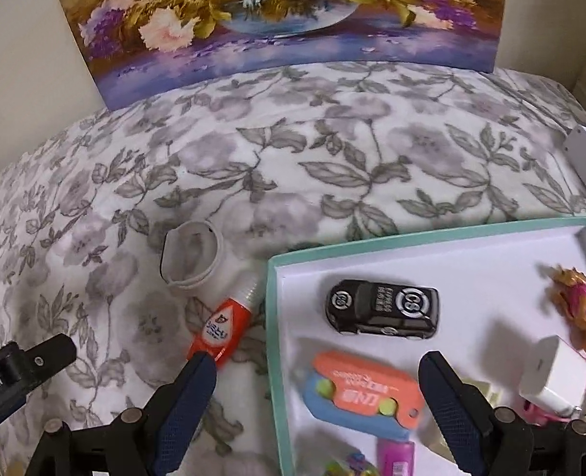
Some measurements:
Relative to the camera, the white charger seen at (554, 374) sits at a depth of 10.6cm.
Relative to the camera, the orange glue bottle seen at (220, 330) sits at a depth of 18.0cm.
Relative to the camera, the black toy car seen at (382, 313) sits at a depth of 15.9cm.
Relative to the camera, the spot at pixel (293, 202) sits at a depth of 23.3cm.
Relative to the camera, the spot at pixel (124, 71) sits at a depth of 34.1cm.
Relative to the camera, the white smartwatch seen at (191, 255) sits at a depth of 23.3cm.
